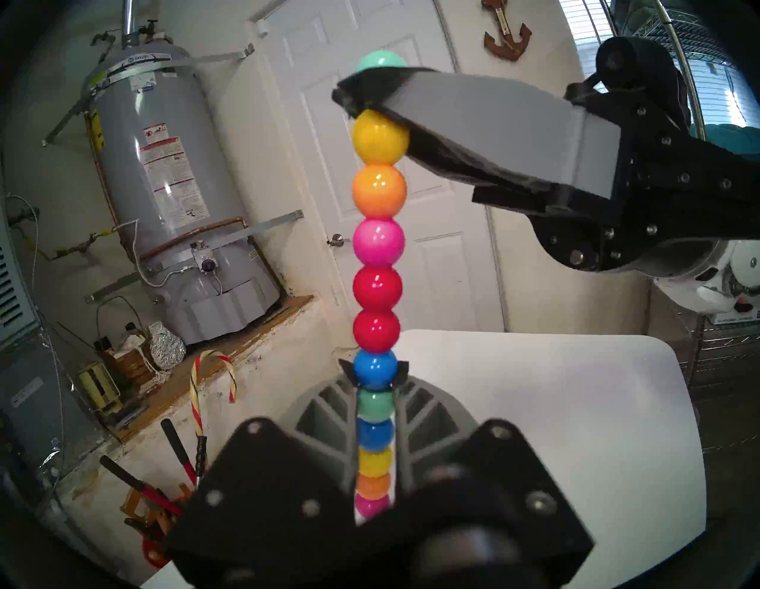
**Question:** How wide is the blue bead seen at (x=373, y=369), for grasping purposes?
**Answer:** Somewhere near 1.8 centimeters.

**Question:** Estimate how far from the lens the teal top bead seen at (x=375, y=403) is.
**Answer:** Around 11.9 centimeters.

**Question:** Give me the range from the camera to the blue bead seen at (x=373, y=369).
**Answer:** Roughly 11.7 centimeters from the viewpoint.

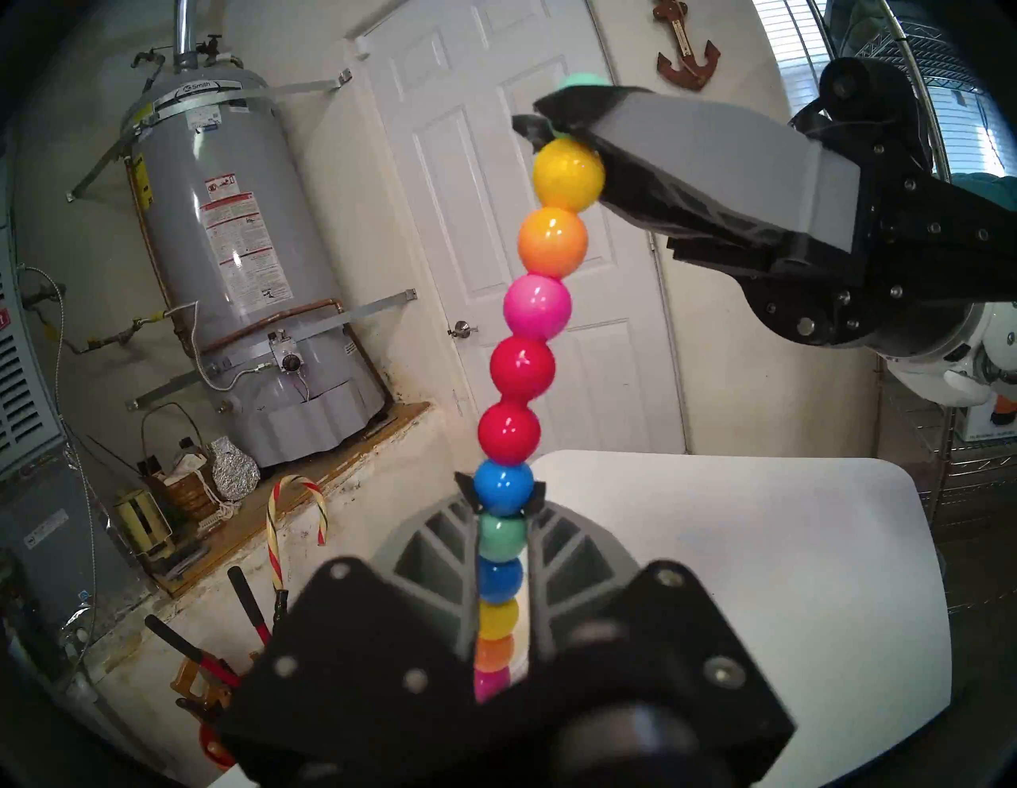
**Question:** Estimate how far from the lens the blue bead seen at (x=503, y=488) is.
**Answer:** Around 11.6 centimeters.

**Question:** Give me the range from the camera to the teal top bead seen at (x=503, y=534).
**Answer:** Roughly 11.8 centimeters from the viewpoint.

